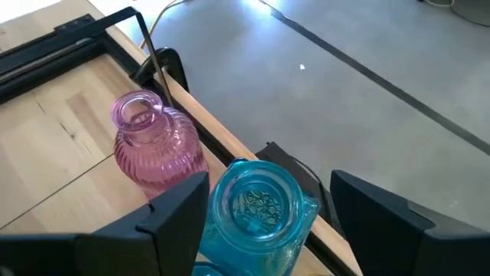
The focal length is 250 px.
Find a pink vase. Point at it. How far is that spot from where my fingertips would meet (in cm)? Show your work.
Where the fingertips would meet: at (274, 180), depth: about 10.9 cm
Pink vase: at (149, 146), depth: about 16.2 cm
Ahead = object depth - fingertip depth = 16.2 - 10.9 = 5.3 cm
Right of the fingertips: about -7.6 cm
Down from the fingertips: about -1.3 cm
Distance = sqrt(ahead^2 + right^2 + down^2) = sqrt(5.3^2 + (-7.6)^2 + (-1.3)^2) = 9.4 cm
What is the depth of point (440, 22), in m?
1.88
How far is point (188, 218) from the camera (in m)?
0.08
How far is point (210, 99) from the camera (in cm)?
145.5
